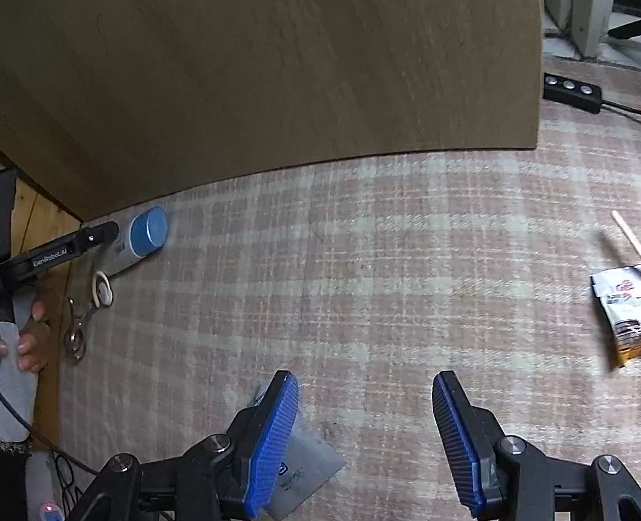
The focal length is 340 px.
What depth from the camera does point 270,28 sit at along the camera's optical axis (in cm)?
15.3

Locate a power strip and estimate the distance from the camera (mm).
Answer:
(572, 92), 172 mm

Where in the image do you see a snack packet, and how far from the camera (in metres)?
[635, 314], 0.125 metres

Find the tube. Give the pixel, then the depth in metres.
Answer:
(140, 240), 0.288 metres

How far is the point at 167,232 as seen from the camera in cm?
30.5

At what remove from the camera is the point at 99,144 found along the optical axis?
0.253m

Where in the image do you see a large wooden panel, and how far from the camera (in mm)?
(264, 48), 165 mm

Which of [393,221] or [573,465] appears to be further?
[393,221]

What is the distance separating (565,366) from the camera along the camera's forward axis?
0.468ft

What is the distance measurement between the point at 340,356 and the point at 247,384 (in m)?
0.074

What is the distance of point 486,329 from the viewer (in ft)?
0.554

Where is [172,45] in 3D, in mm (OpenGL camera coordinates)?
(-95, 132, -163)

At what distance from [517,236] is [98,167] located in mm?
378

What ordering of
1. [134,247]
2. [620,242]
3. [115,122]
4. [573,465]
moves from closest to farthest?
[573,465]
[620,242]
[115,122]
[134,247]

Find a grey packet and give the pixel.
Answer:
(302,471)

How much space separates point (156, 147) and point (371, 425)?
0.885 feet

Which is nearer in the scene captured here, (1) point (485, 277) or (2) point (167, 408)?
(1) point (485, 277)

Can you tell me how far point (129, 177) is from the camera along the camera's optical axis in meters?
0.300

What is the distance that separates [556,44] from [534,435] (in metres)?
0.310

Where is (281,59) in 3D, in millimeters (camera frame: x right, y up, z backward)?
(-26, 117, -171)

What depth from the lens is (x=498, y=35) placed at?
127 millimetres

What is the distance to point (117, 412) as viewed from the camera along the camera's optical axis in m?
0.286
